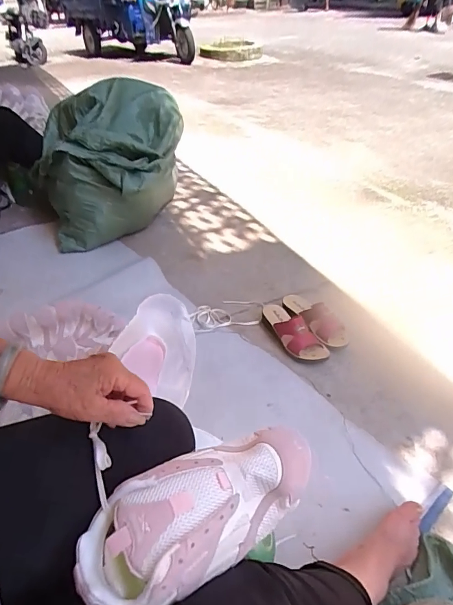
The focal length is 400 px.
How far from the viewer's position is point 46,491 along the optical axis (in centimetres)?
38.3

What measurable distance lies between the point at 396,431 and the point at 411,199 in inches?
48.37

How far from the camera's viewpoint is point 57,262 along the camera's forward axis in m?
1.352

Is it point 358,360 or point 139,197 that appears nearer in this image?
point 358,360

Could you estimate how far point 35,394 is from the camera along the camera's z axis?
35.5 centimetres

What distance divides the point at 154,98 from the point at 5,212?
75.5cm

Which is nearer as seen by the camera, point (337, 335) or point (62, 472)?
point (62, 472)

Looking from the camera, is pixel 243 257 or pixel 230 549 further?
pixel 243 257

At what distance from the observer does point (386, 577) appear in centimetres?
57.9

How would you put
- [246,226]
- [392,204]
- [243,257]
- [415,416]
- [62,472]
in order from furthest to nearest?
[392,204], [246,226], [243,257], [415,416], [62,472]

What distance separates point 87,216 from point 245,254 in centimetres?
53.1

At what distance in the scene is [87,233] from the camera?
133.0 cm

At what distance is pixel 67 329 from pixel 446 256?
1.297 metres

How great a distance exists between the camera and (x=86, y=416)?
1.207 feet

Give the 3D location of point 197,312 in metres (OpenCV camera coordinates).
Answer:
(-0.082, 0.028, 1.131)

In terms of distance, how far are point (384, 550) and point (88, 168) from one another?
120.7 cm

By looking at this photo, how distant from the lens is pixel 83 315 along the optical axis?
0.915 meters

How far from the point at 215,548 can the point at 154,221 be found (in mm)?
1325

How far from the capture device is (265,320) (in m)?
1.089

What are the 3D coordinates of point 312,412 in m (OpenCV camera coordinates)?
(0.183, 0.233, 0.859)

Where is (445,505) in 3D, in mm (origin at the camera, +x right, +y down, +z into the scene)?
(397, 367, 730)

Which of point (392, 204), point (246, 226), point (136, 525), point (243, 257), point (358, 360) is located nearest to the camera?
point (136, 525)

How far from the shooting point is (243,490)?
0.382 m
